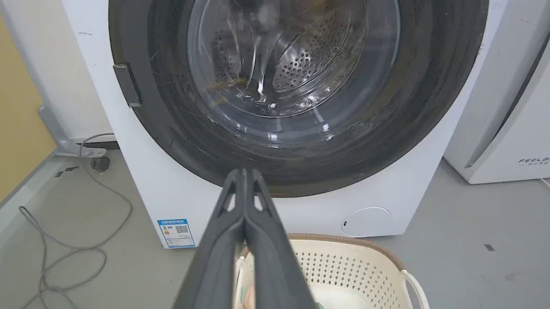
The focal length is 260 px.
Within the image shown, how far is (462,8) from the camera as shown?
1.079ft

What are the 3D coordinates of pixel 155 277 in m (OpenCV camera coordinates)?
(-0.293, 0.302, 0.596)

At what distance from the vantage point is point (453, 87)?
0.39 metres

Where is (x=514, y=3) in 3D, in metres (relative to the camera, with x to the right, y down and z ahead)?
(0.562, -0.356, 0.629)

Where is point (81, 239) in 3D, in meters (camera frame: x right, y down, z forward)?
(-0.563, 0.247, 0.685)

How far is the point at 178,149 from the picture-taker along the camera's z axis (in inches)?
16.51

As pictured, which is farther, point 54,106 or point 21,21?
point 54,106

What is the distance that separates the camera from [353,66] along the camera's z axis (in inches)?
17.90

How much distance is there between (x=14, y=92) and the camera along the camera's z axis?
0.74 metres

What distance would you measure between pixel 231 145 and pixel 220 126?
0.04 m

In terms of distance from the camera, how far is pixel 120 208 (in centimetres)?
78.1

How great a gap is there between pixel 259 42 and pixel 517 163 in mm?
851

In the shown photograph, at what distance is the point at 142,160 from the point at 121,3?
265 mm

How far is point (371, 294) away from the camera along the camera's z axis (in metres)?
0.54

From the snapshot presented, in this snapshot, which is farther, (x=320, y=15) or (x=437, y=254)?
(x=437, y=254)

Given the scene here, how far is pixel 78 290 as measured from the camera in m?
0.56

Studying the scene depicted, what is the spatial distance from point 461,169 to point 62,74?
1.39m

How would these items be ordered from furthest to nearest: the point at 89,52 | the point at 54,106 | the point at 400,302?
1. the point at 54,106
2. the point at 400,302
3. the point at 89,52

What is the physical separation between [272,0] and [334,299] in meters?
0.58

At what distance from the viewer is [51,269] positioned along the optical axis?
0.60 meters

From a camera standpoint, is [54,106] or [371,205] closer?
[371,205]

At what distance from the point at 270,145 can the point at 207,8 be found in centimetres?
23.7

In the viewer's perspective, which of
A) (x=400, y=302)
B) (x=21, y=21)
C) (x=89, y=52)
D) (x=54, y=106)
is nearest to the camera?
(x=89, y=52)
